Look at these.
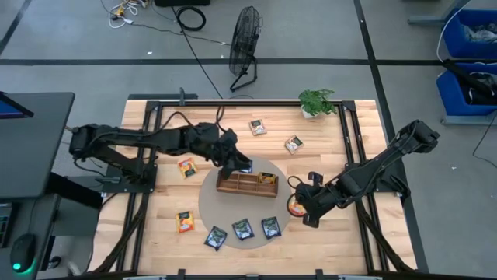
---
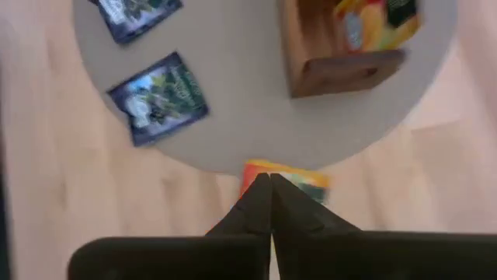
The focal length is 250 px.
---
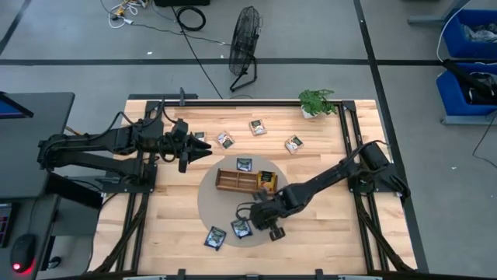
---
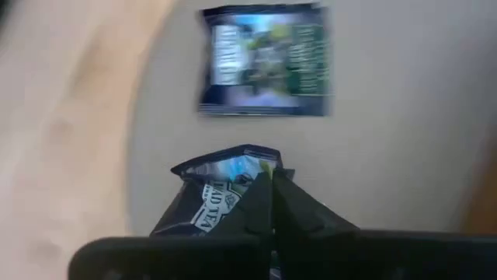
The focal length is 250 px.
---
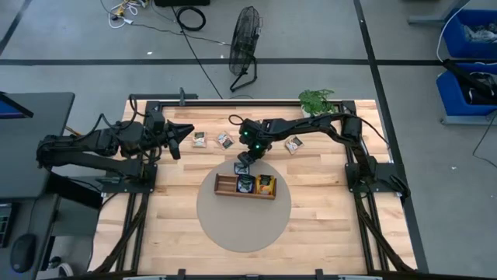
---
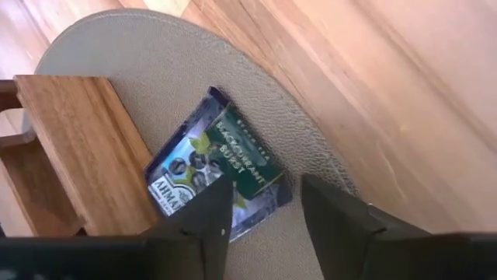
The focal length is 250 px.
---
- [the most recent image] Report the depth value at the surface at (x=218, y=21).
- 120 mm.
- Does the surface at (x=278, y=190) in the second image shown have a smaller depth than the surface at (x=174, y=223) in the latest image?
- No.
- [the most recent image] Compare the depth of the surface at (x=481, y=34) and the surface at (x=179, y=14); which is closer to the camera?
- The surface at (x=481, y=34).
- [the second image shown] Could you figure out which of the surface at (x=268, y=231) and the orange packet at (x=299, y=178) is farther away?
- The orange packet at (x=299, y=178).
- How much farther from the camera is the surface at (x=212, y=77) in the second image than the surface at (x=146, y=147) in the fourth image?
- 94 mm.
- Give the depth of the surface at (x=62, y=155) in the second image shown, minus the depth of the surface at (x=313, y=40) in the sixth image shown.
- 139 mm.
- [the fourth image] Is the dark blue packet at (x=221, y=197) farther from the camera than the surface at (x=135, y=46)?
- No.
